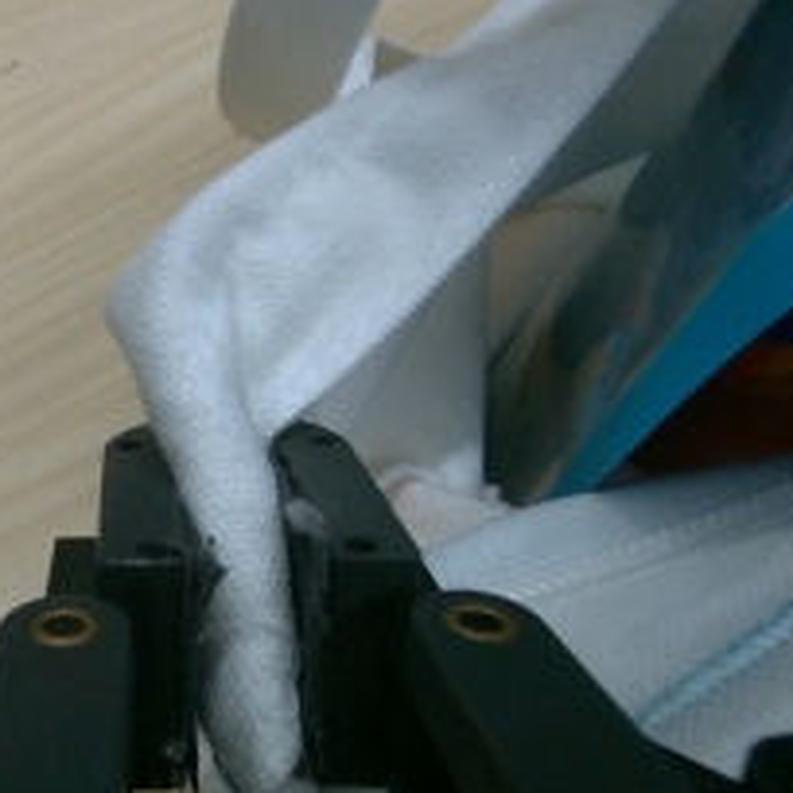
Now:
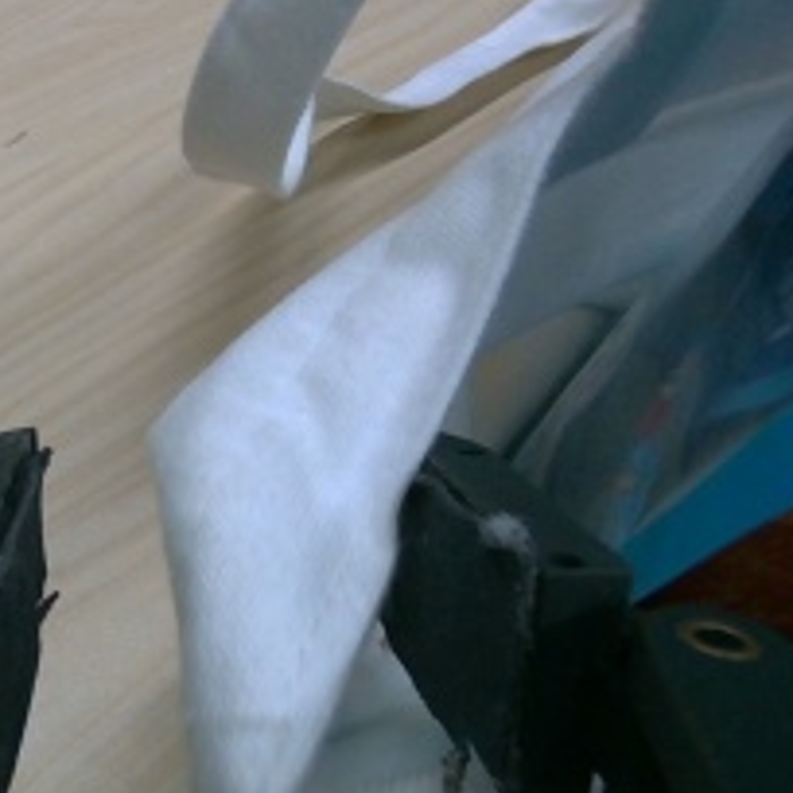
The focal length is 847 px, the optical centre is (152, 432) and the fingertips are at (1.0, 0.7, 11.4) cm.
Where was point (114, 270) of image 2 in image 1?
[101, 194]
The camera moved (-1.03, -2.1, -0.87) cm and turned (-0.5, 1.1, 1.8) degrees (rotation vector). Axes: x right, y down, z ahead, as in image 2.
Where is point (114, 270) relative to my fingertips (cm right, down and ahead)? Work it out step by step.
In image 1: (101, 194)
Lens distortion: small
Corrected for the turn = (101, 194) rotated by (0.5, -1.1, -1.8) degrees = (77, 188)
Disparity in y = 188 - 270 = -82 px
Pixels from centre = 188 - 432 = -244 px
Depth = (focal length × move down - pixels from centre × move ahead) / disparity = (847 × (-2.1) - (-244) × (-0.87)) / (-82) = (-1778.7 - 212.28) / (-82) = -1990.98 / (-82) = 24.3 cm
Right of the camera = (x - centre x) × depth / focal length = (114 - 152) × 24.3 / 847 = -1.1 cm
Down from the camera = (y - centre y) × depth / focal length = (270 - 432) × 24.3 / 847 = -4.6 cm
Offset = (right, down, depth) - fingertips = (-1.1, -4.6, 24.3) - (1.0, 0.7, 11.4) = (-2.1, -5.3, 12.9) cm
Between the fingers? no
